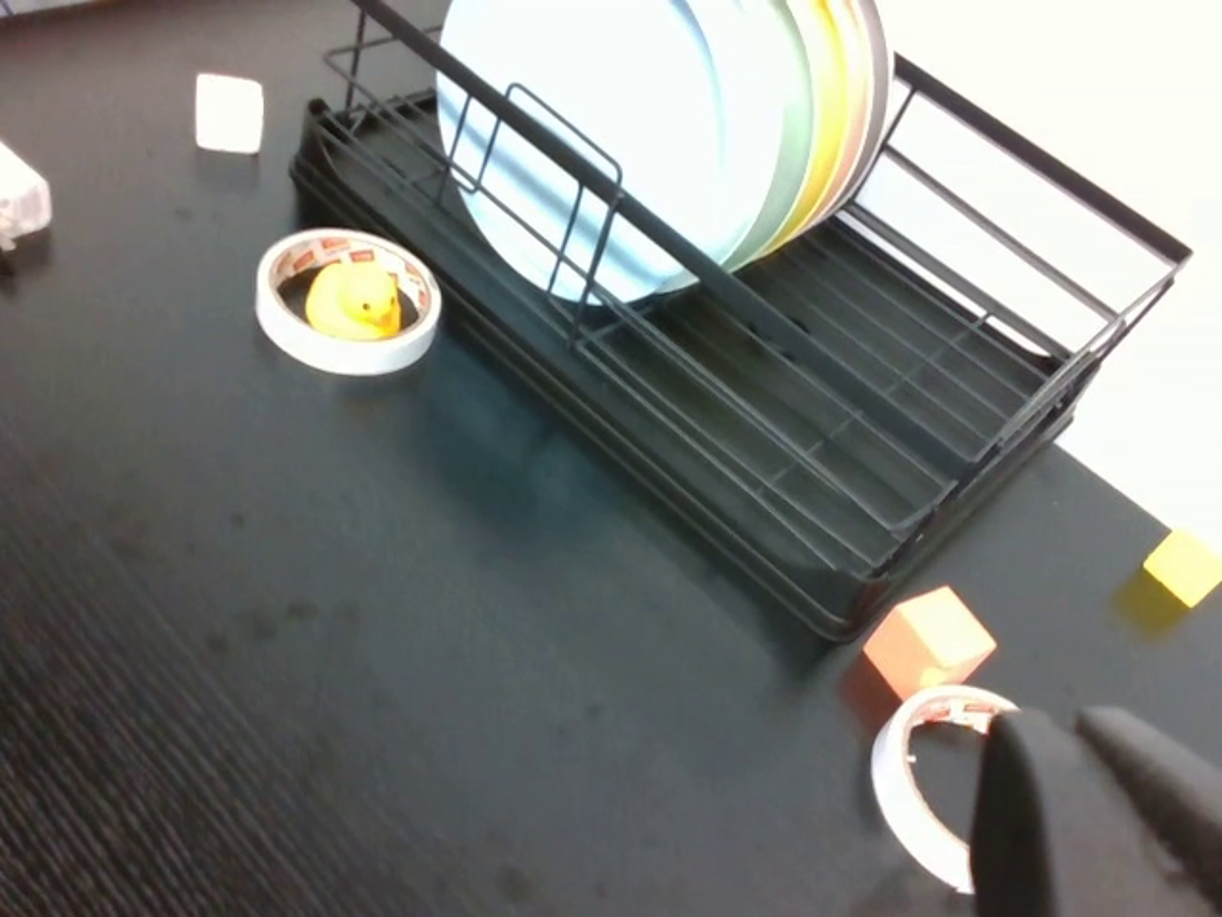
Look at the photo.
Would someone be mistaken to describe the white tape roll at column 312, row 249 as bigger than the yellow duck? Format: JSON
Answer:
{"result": "no"}
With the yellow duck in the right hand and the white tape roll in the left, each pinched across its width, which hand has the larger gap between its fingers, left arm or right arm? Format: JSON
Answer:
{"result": "left arm"}
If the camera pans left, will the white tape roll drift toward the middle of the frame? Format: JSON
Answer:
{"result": "yes"}
